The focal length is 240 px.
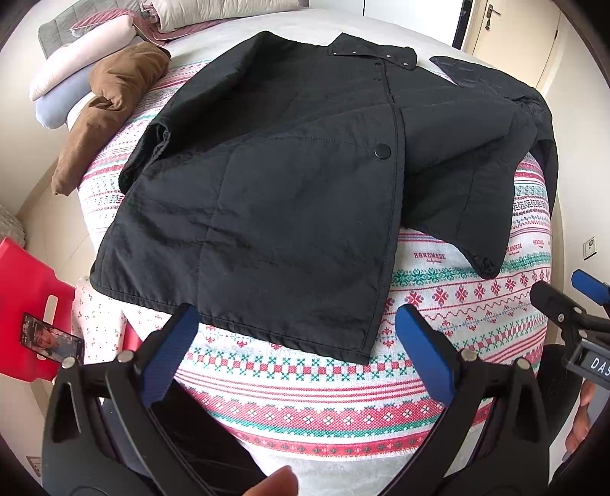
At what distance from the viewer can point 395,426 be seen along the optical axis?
5.07 inches

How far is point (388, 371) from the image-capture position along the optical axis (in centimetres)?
15.4

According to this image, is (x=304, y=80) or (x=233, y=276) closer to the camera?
(x=233, y=276)

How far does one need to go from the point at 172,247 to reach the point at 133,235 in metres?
0.044

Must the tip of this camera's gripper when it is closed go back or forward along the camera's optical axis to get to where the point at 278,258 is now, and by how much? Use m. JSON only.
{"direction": "forward", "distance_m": 0.047}

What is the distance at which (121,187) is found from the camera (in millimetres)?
235

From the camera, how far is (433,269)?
7.77 inches

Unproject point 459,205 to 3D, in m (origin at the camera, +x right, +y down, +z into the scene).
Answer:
(0.172, -0.041, 0.204)

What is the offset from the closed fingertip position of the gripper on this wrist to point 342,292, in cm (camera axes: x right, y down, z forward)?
(3.4, 0.1, 4.2)

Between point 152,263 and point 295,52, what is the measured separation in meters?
0.536

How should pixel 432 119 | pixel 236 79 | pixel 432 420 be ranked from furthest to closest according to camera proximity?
pixel 236 79 → pixel 432 119 → pixel 432 420

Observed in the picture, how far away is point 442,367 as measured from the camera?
0.066 metres

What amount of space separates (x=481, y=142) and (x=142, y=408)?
0.345 meters

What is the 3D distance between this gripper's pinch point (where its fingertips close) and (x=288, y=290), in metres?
0.043

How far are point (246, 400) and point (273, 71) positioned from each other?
0.493 metres

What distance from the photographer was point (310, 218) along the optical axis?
0.182 m

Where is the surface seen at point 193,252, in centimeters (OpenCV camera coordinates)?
(-8.3, 0.6, 17.7)

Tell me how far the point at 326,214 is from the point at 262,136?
94mm

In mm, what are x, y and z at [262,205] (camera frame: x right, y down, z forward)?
(-27, -31, 184)

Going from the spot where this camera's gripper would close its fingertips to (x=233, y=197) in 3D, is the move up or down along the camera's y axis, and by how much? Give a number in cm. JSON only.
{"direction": "up", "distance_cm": 7.4}

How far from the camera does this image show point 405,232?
0.214 metres

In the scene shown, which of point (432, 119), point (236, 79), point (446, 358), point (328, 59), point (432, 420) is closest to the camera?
point (446, 358)

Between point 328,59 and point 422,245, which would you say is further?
point 328,59

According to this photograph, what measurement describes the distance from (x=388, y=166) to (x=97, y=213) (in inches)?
14.92

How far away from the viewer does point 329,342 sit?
16.5 centimetres

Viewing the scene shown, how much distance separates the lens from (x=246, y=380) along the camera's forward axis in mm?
159
